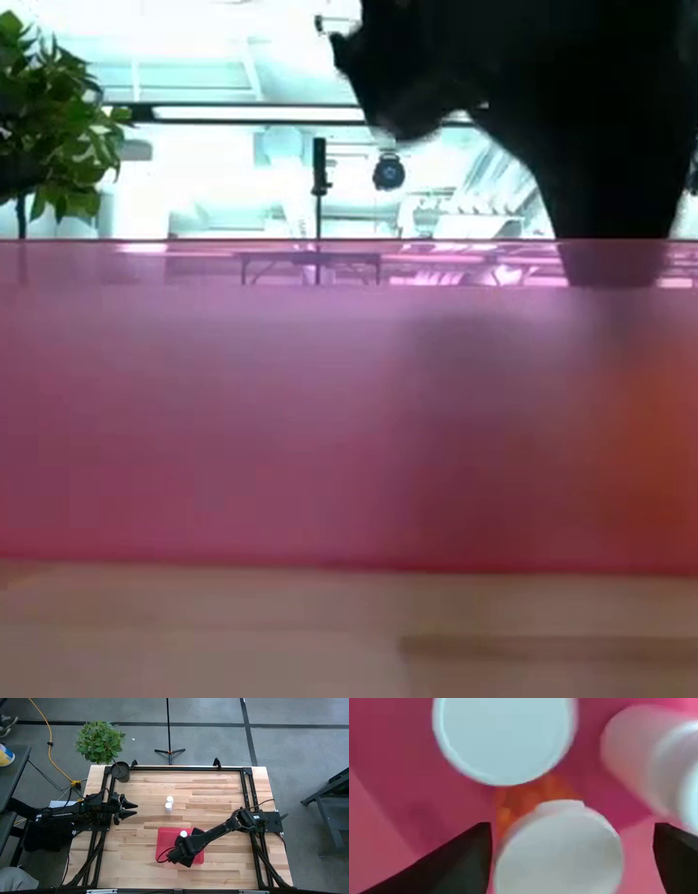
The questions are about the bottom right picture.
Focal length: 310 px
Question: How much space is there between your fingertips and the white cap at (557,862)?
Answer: About 14 mm

